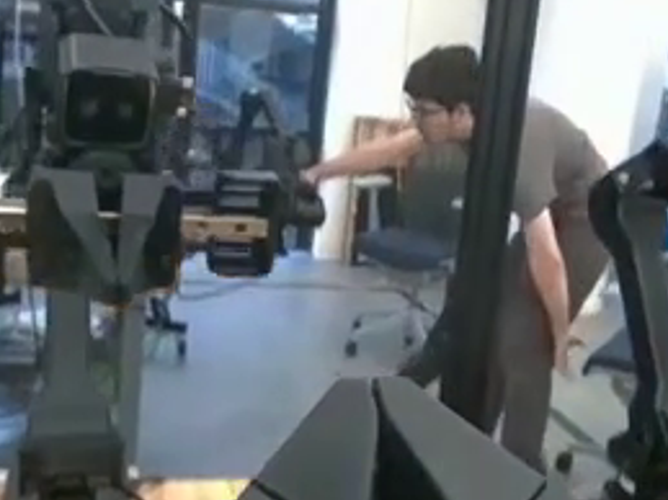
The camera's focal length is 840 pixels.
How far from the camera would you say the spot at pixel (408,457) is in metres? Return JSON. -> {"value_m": 0.08}
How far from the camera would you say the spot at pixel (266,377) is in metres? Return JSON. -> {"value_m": 3.58}
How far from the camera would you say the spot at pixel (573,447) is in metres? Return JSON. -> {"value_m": 3.04}
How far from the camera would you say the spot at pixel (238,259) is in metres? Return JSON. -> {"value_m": 0.46}
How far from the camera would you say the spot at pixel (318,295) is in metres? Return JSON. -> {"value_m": 4.89}
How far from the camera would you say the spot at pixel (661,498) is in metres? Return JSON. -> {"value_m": 0.90}
